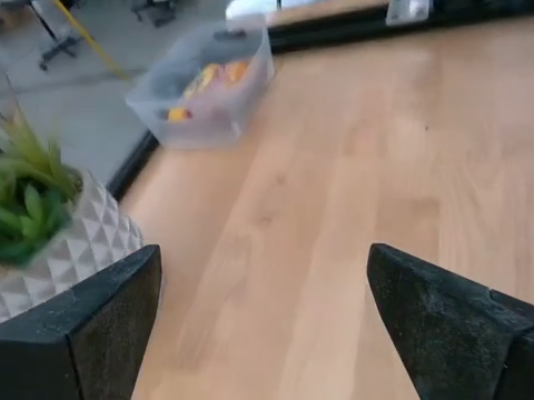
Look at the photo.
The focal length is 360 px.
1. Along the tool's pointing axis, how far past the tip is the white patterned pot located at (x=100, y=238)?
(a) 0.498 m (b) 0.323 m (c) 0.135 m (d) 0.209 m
(c)
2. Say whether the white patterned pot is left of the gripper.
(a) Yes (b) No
(a)
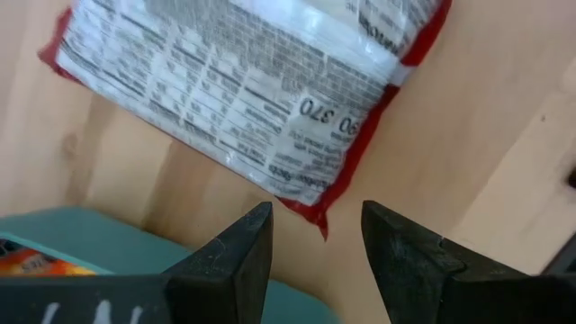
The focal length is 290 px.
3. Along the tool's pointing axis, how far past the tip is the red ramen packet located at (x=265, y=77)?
0.006 m
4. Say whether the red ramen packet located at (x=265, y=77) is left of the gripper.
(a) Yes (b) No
(a)
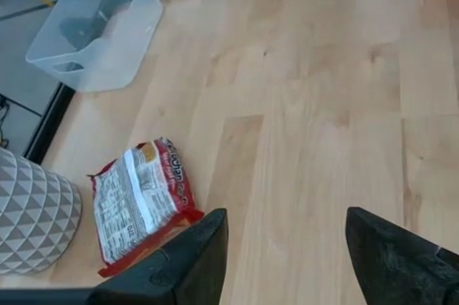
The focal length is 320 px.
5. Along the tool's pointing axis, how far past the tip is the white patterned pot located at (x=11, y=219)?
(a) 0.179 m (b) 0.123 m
(a)
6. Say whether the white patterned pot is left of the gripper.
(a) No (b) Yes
(b)
